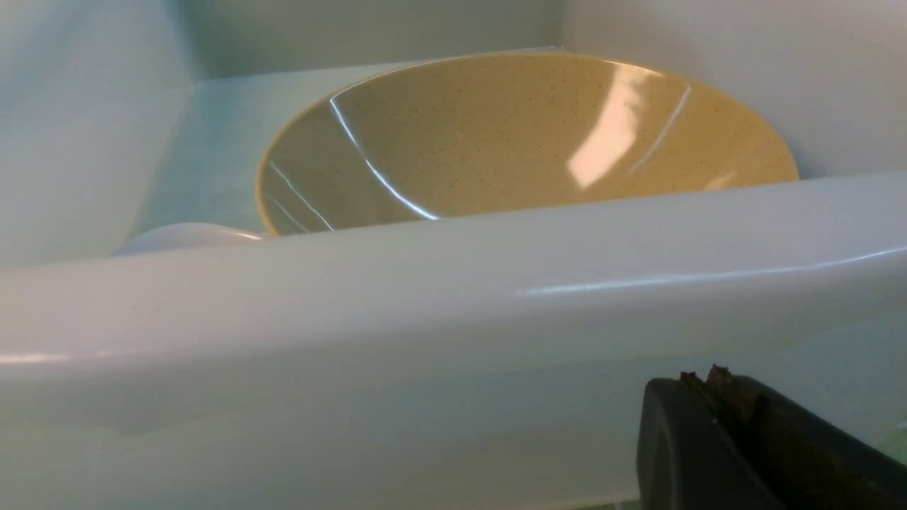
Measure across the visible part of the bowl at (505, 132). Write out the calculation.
Real size ≈ 22.2 cm
Edge pixels: (263, 157), (746, 107)
Apparent size = √((746 - 263)² + (157 - 107)²) = 486 px
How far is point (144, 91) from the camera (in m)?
0.457
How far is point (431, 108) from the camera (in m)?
0.367
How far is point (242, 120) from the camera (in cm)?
51.5
